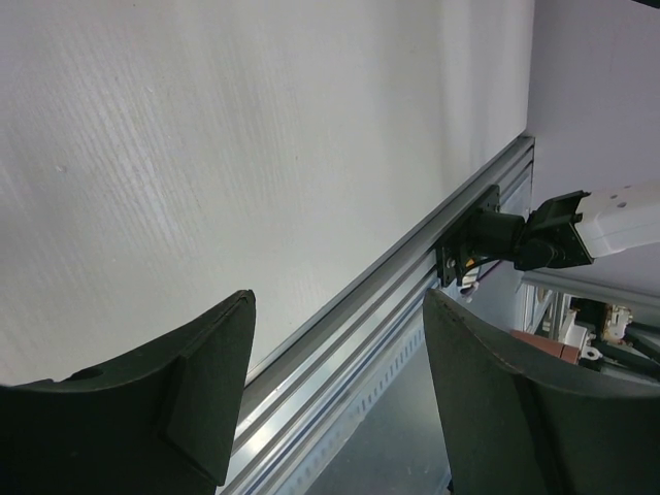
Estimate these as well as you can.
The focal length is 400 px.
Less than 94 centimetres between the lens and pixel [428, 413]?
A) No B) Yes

B) Yes

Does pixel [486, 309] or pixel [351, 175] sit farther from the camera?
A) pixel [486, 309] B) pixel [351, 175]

A) pixel [486, 309]

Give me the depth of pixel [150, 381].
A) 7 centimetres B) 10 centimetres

A) 7 centimetres

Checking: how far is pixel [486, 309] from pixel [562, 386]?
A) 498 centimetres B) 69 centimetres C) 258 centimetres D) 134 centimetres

B) 69 centimetres

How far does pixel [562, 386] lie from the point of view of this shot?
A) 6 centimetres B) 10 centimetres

A) 6 centimetres

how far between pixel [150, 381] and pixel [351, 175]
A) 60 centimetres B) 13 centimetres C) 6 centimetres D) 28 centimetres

D) 28 centimetres

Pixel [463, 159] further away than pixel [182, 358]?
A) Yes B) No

A) Yes

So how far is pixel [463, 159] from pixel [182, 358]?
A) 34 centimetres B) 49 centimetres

B) 49 centimetres

